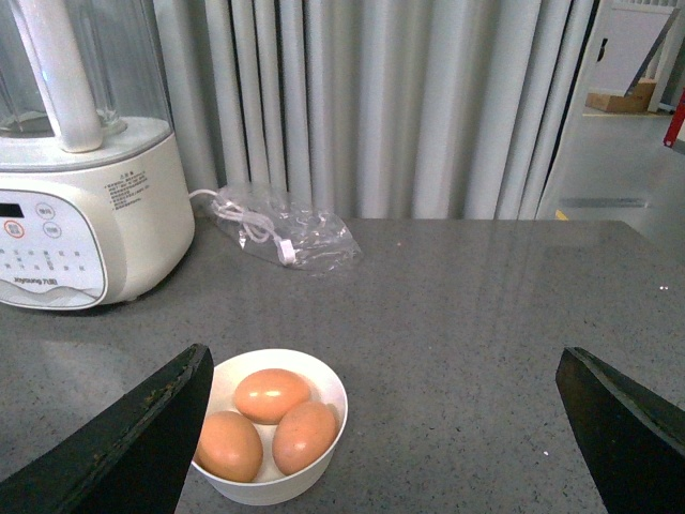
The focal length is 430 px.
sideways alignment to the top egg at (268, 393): left 6.5 cm
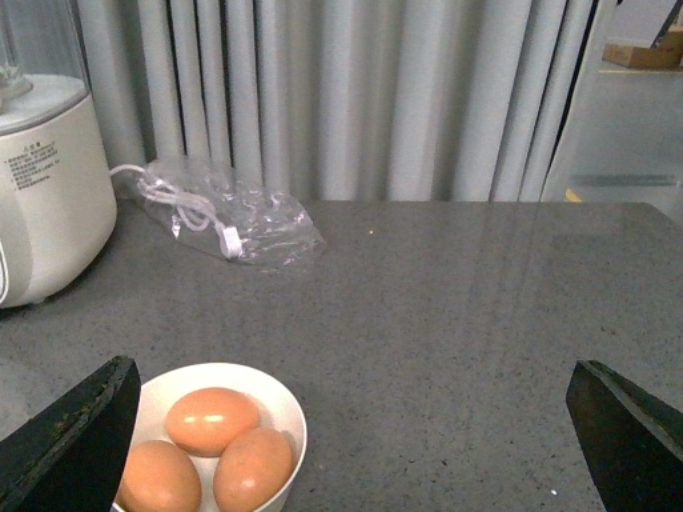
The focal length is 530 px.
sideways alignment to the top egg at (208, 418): left 6.5 cm
